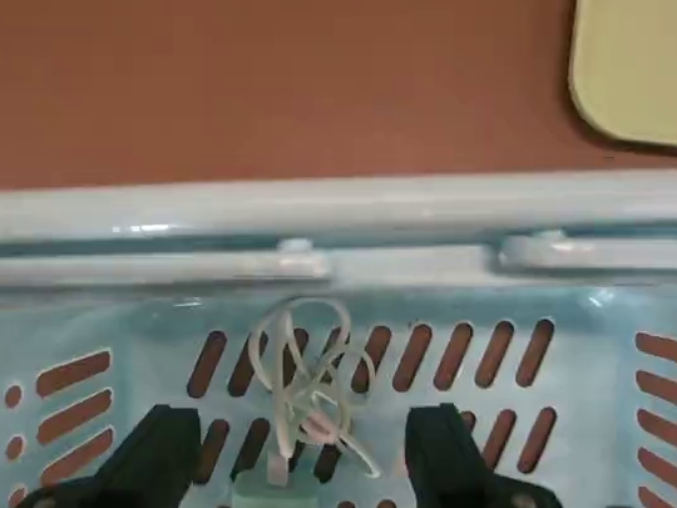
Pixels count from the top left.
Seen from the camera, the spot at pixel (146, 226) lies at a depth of 8.0 cm.
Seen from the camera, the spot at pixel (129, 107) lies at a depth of 25.5 cm.
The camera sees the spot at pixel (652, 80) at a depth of 25.5 cm.
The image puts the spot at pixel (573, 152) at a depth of 25.6 cm.
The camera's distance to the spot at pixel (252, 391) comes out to 25.7 cm.
